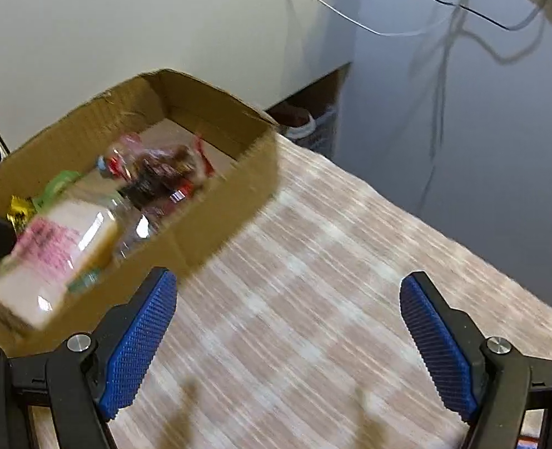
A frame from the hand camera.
(1) Give the depth of point (146, 32) relative to the camera. (in centimetres) Return JSON.
Solution: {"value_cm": 32.1}
(2) Could you check if point (206, 24) is closer to the camera than 56 cm? Return JSON.
Solution: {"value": true}
(3) In this picture, how far from the camera is point (129, 196), in centimetres? Return JSON.
Solution: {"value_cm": 22.3}
(4) is point (292, 242) more distant from the lens than point (422, 22)
Return JSON.
Solution: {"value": false}
(5) Could you work out the distance between point (124, 343) and point (292, 242), in centimetres? Return JSON.
Solution: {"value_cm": 17.5}
(6) Say whether point (508, 32) is located less than 20 cm from the camera that shot this. Return JSON.
Solution: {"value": false}
(7) depth of point (124, 343)
(in centimetres) Return JSON.
Solution: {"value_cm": 7.8}
